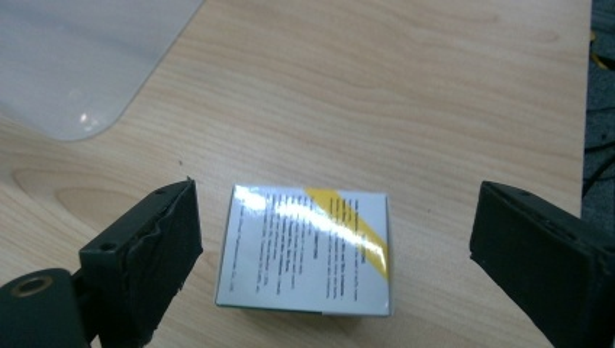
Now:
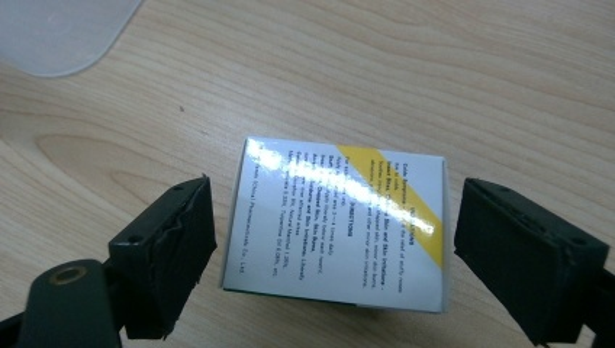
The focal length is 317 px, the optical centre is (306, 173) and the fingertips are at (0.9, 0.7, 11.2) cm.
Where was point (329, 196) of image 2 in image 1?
[298, 228]
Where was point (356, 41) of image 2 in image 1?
[323, 102]
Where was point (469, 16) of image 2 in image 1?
[414, 80]
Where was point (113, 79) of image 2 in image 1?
[123, 139]
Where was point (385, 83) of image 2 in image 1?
[348, 135]
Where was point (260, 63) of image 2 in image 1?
[245, 123]
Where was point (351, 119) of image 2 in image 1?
[322, 166]
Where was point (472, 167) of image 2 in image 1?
[424, 201]
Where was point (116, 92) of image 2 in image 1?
[125, 150]
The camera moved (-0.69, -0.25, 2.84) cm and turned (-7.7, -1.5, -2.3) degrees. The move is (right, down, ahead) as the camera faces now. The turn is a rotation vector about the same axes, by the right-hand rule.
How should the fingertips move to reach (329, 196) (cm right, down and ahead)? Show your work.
Match in image 1: (298, 228)
Lens distortion: small
With the camera's turn undone = (298, 228) rotated by (7.7, 1.5, 2.3) degrees = (305, 185)
Parallax in x = 305 - 329 = -24 px
Pixels from centre = 305 - 306 = -1 px
Depth = (focal length * move right - pixels from centre * move ahead) / parallax = (317 * (-0.69) - (-1) * 2.84) / (-24) = (-218.73 - (-2.84)) / (-24) = -215.89 / (-24) = 9.0 cm
Right of the camera = (x - centre x) * depth / focal length = (329 - 306) * 9.0 / 317 = 0.7 cm
Down from the camera = (y - centre y) * depth / focal length = (196 - 173) * 9.0 / 317 = 0.7 cm
From the fingertips = (right, down, depth) - fingertips = (0.7, 0.7, 9.0) - (0.9, 0.7, 11.2) = (-0.2, 0.0, -2.2) cm
Between the fingers? yes
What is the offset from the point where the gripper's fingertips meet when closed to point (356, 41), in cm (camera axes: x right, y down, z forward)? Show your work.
Match in image 1: (323, 102)
Lens distortion: small
With the camera's turn undone = (323, 102) rotated by (7.7, 1.5, 2.3) degrees = (336, 56)
Parallax in x = 336 - 356 = -20 px
Pixels from centre = 336 - 306 = 30 px
Depth = (focal length * move right - pixels from centre * move ahead) / parallax = (317 * (-0.69) - 30 * 2.84) / (-20) = (-218.73 - 85.2) / (-20) = -303.93 / (-20) = 15.2 cm
Right of the camera = (x - centre x) * depth / focal length = (356 - 306) * 15.2 / 317 = 2.4 cm
Down from the camera = (y - centre y) * depth / focal length = (41 - 173) * 15.2 / 317 = -6.3 cm
From the fingertips = (right, down, depth) - fingertips = (2.4, -6.3, 15.2) - (0.9, 0.7, 11.2) = (1.5, -7.0, 4.0) cm
Between the fingers? no
